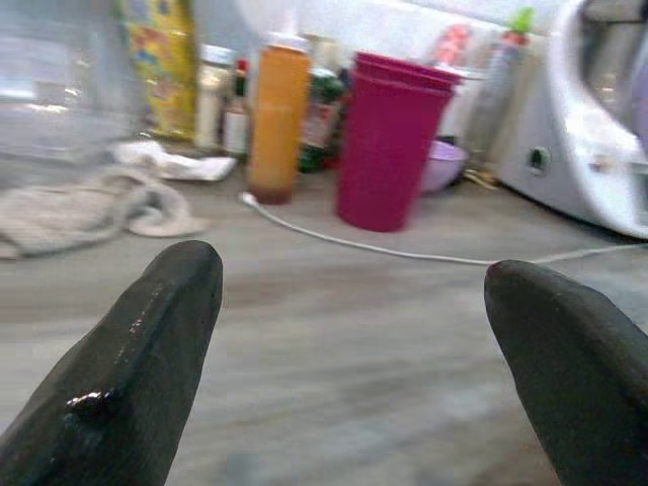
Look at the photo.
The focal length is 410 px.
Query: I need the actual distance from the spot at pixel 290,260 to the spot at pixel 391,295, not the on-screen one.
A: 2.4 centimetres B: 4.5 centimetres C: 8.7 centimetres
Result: C
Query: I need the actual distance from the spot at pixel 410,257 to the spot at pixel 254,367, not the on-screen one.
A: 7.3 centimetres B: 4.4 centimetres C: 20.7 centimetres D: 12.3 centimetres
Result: C
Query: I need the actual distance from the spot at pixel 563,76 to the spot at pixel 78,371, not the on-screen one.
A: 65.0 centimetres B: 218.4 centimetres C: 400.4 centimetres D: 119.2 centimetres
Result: A
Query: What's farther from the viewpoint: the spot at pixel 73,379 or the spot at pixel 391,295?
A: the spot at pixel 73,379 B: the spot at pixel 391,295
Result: B
